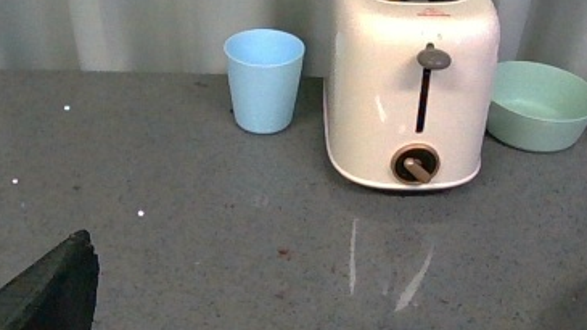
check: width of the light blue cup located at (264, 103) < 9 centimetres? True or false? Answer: True
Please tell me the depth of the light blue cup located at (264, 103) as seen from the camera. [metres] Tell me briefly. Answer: Along the camera's viewing axis, the light blue cup located at (264, 103) is 0.623 metres out.
